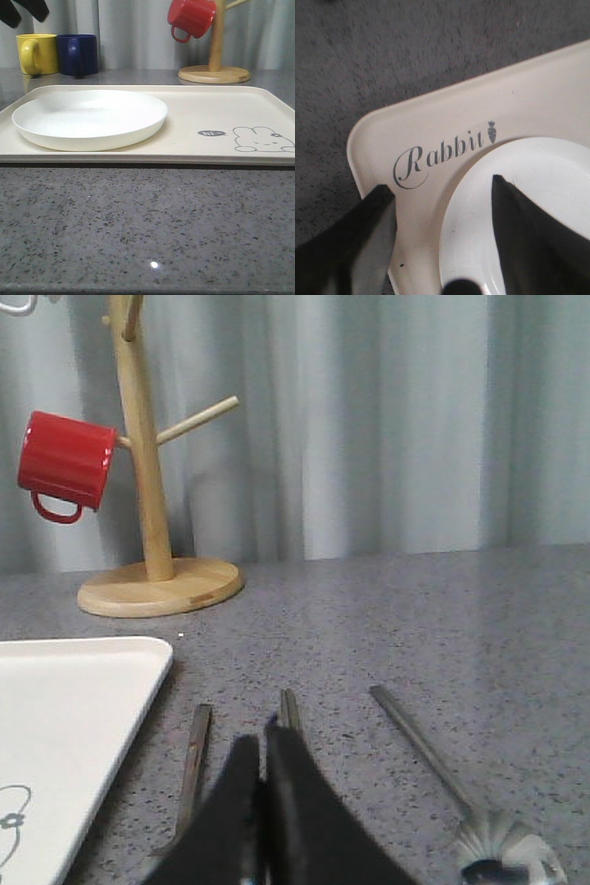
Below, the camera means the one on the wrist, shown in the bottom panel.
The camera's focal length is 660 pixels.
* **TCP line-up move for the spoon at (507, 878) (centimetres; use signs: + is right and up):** +8.5, -10.4
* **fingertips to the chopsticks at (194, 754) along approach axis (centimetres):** 18.7
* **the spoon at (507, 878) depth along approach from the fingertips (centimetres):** 8.8
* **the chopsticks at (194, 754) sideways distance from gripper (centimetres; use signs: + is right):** -3.5
